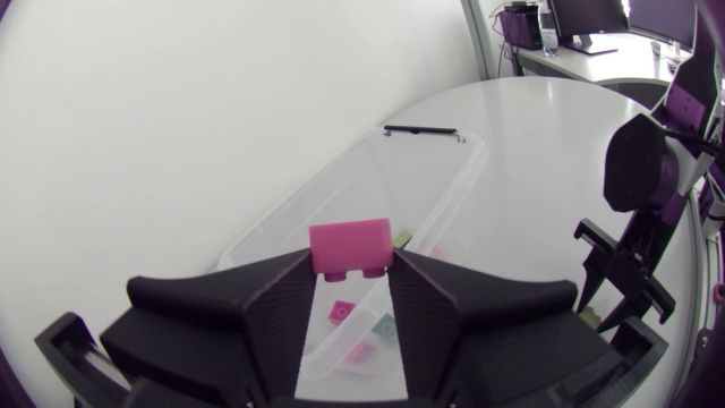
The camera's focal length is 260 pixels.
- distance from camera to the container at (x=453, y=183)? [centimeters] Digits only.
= 21.2
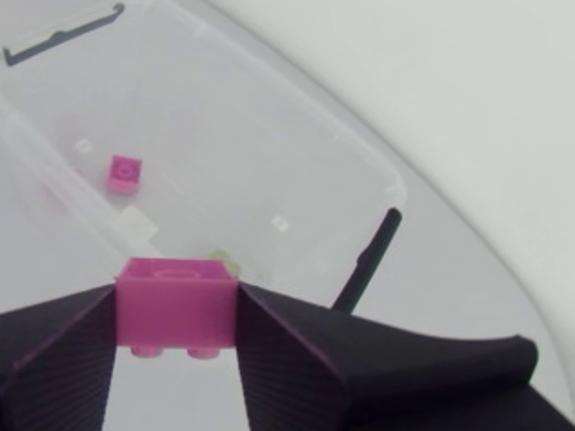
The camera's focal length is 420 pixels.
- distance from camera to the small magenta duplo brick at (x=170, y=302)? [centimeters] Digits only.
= 9.2
